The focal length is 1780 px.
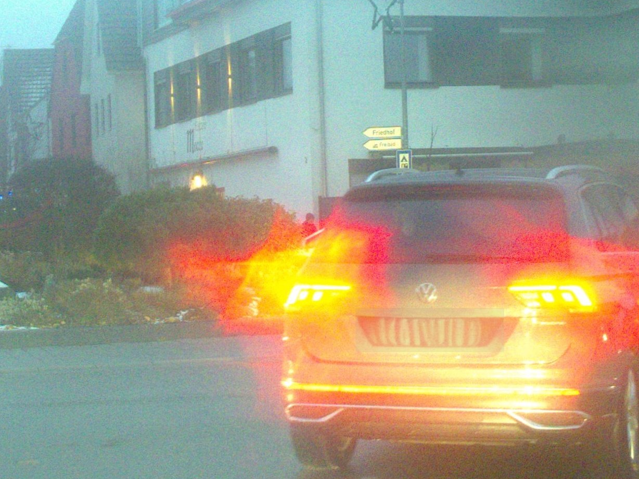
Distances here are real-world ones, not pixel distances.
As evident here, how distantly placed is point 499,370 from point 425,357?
0.37 meters

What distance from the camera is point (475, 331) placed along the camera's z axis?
28.0 feet

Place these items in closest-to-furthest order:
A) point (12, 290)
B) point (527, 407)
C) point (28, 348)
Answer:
point (527, 407) < point (28, 348) < point (12, 290)

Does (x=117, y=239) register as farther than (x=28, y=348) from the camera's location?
Yes

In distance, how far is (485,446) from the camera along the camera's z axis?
8461 millimetres

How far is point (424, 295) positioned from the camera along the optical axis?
28.3 ft

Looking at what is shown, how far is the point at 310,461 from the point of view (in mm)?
8773

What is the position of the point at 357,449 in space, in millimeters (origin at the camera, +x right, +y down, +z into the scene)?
(184, 1002, 8614)

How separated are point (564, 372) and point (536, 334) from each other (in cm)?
22

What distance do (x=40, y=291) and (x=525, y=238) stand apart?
12.7m

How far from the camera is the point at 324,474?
342 inches

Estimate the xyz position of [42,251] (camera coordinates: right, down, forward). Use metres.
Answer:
(-3.30, 0.15, 21.14)

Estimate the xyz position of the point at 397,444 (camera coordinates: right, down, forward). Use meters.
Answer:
(0.37, 0.97, 8.56)

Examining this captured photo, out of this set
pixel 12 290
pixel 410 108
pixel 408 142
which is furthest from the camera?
pixel 410 108

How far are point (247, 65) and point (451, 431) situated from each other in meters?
39.3

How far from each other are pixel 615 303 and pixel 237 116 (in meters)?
40.3

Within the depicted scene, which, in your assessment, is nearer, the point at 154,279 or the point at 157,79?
the point at 154,279

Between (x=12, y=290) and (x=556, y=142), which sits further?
(x=556, y=142)

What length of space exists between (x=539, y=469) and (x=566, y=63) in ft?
121

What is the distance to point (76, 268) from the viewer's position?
20804 mm

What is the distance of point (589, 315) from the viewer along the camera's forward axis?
8.52m

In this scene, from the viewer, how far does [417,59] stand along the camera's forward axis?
4300 centimetres

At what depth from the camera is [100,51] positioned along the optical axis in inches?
2653
